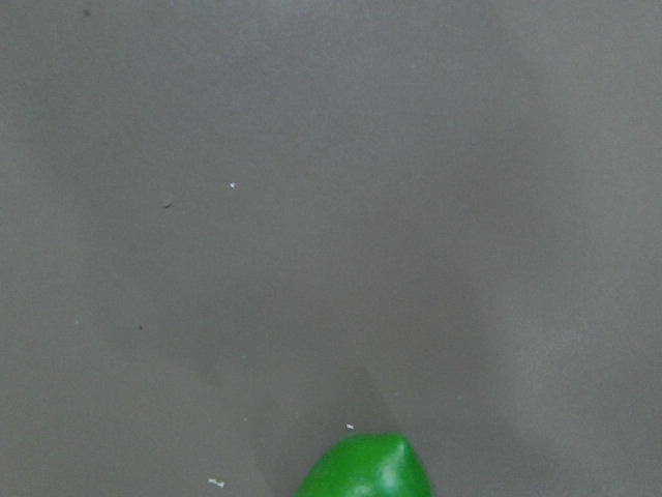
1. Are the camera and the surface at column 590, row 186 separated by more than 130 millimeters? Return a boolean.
true
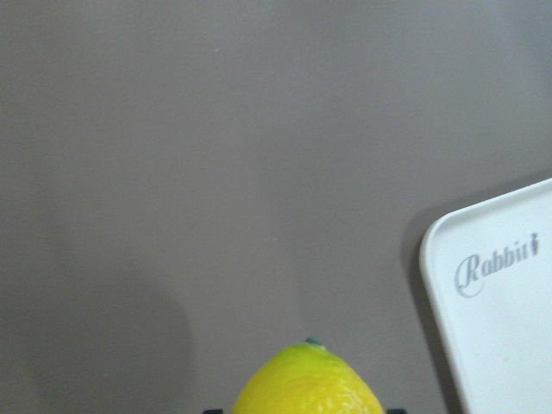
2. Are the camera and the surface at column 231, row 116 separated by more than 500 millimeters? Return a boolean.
false
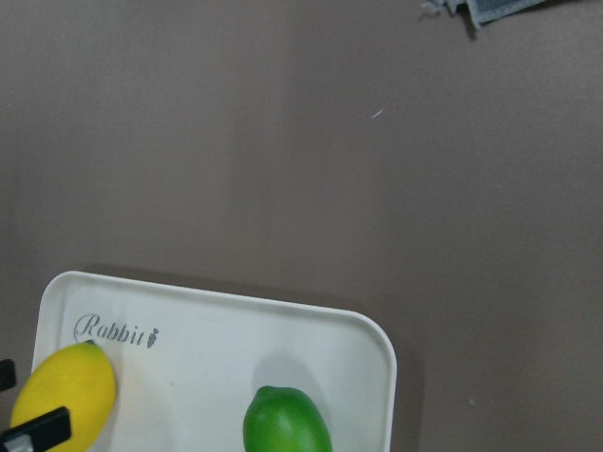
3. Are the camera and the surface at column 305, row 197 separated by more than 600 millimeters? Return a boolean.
false
